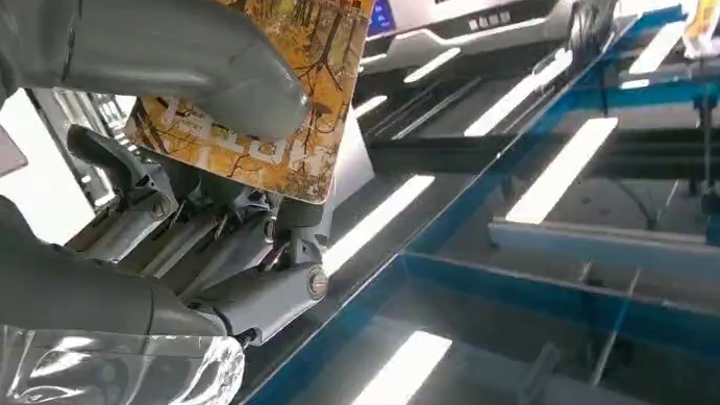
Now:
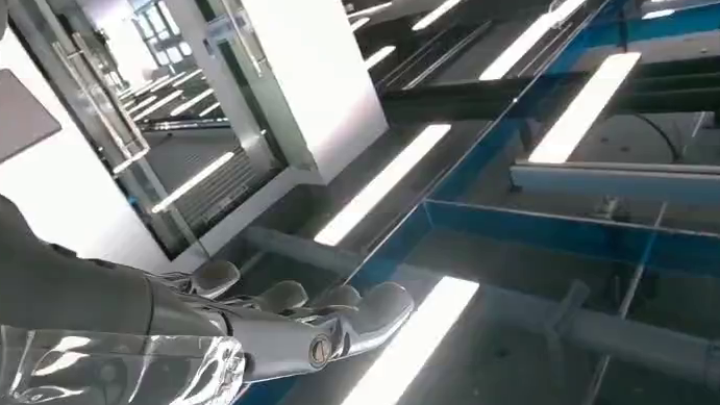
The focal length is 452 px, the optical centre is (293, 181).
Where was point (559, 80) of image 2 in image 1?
[540, 140]
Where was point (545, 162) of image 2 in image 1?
[522, 222]
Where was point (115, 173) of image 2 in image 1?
[96, 205]
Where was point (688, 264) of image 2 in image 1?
[657, 334]
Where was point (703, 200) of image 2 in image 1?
[673, 269]
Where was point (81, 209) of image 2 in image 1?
[57, 239]
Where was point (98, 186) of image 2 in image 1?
[77, 217]
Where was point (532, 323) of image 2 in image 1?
[504, 385]
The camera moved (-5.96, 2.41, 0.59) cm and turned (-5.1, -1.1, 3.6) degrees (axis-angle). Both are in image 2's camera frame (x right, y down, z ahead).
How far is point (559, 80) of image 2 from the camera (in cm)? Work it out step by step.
In image 1: (540, 140)
Lens distortion: small
Without the rotation = (540, 140) rotated by (5.1, 1.1, -3.6) degrees = (550, 82)
Parallax in x = 550 - 559 = -9 px, too small to triangulate
Depth by eye ~ 350.9 cm
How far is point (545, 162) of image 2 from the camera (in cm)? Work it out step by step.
In image 1: (522, 222)
Lens distortion: small
Without the rotation = (522, 222) rotated by (5.1, 1.1, -3.6) degrees = (533, 167)
Parallax in x = 533 - 545 = -12 px
Pixels from centre = 533 - 293 = 240 px
Depth = (focal length * move right - pixels from centre * move ahead) / parallax = (452 * (-5.96) - 240 * 0.59) / (-12) = (-2693.92 - 141.6) / (-12) = -2835.52 / (-12) = 236.3 cm
